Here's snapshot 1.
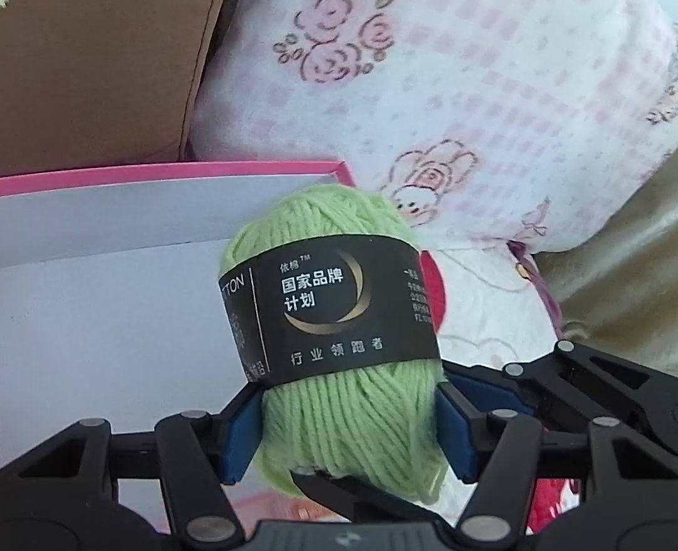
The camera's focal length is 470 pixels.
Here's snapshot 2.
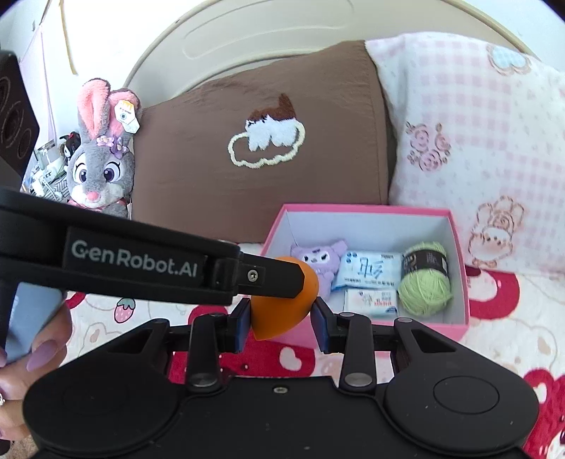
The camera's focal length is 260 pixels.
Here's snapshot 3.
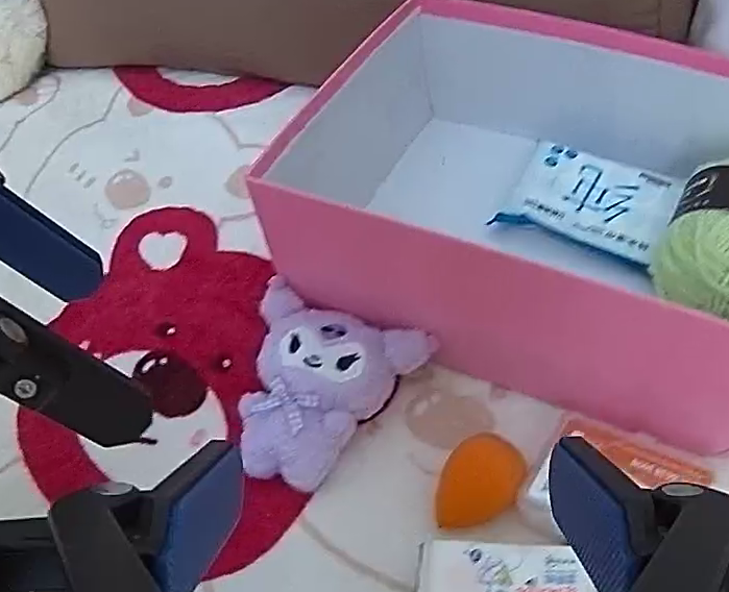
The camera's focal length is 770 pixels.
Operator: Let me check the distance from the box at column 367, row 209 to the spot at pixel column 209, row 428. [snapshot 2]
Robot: 40.6cm
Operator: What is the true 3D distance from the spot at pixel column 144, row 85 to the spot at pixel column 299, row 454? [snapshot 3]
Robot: 42.5cm
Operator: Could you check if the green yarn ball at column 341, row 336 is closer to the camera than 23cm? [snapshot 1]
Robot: yes
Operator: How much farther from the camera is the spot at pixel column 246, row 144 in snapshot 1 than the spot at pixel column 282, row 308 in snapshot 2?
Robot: 19.6cm
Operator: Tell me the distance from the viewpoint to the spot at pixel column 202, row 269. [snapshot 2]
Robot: 7.0cm
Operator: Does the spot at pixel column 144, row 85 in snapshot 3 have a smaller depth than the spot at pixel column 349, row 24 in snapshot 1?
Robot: no
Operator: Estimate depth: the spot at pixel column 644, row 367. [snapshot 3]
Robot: 34.8cm
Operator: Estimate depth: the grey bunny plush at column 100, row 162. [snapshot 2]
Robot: 50.8cm
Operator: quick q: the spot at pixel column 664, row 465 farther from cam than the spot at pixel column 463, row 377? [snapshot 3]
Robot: no
